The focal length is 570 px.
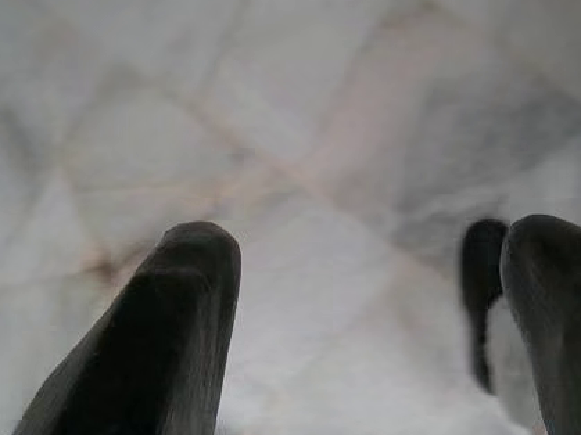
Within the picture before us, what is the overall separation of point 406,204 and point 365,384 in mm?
218

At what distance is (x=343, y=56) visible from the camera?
0.641 m

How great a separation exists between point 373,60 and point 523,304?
580 mm

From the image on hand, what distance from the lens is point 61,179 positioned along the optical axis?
0.722 metres

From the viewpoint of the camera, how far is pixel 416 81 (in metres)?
0.628

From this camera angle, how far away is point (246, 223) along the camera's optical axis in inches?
26.47

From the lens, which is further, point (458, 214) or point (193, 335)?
point (458, 214)

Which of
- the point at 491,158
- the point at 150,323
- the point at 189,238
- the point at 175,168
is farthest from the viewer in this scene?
the point at 175,168

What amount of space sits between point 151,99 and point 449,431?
1.731ft

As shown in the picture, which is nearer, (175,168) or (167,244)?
(167,244)

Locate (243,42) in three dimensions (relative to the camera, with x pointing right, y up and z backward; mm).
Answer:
(-55, 204, -663)

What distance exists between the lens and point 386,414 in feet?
2.145

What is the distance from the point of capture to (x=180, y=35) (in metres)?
0.687

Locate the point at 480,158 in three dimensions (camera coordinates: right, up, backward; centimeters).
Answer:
(21.4, 6.7, -62.2)

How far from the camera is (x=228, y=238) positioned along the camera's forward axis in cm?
9.5

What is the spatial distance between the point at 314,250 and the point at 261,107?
17.7 cm

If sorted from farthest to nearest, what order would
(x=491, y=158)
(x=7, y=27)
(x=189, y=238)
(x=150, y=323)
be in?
(x=7, y=27) → (x=491, y=158) → (x=189, y=238) → (x=150, y=323)

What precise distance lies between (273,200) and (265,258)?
70mm

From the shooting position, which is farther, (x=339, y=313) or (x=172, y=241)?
(x=339, y=313)

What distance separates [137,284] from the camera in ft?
0.247

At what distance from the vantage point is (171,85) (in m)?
0.683

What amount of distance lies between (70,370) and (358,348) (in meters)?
0.619

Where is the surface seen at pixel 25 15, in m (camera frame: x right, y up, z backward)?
(-0.377, 0.288, -0.833)
